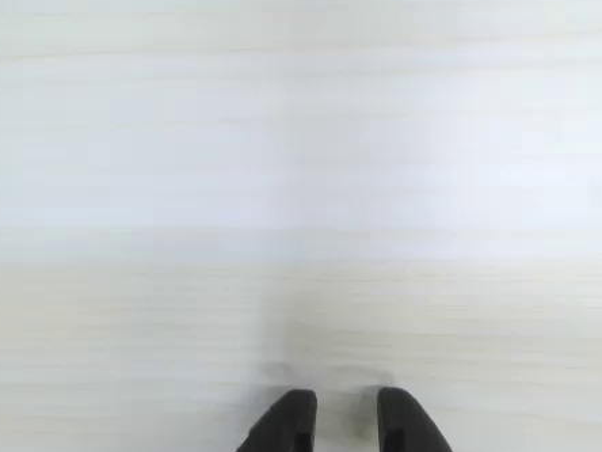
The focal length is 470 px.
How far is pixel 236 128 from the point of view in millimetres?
130

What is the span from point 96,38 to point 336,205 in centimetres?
8.2

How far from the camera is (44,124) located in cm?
13.4

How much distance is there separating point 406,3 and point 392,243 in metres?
0.063

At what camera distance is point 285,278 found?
0.126m

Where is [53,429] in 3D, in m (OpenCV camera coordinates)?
(-0.070, 0.057, 0.127)

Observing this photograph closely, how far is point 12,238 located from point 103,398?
5.2cm

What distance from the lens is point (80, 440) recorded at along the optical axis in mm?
127

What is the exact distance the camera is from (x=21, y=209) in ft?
0.437

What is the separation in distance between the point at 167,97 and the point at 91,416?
9.1 cm

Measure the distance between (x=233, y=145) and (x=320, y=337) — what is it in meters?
0.057

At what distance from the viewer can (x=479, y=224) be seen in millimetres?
125

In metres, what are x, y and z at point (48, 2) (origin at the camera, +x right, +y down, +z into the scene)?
(-0.072, -0.063, 0.137)

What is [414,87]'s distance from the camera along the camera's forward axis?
12.8 cm

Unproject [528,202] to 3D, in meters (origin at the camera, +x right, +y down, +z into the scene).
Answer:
(0.059, -0.006, 0.124)

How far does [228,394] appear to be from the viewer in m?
0.126

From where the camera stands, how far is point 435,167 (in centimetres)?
12.6
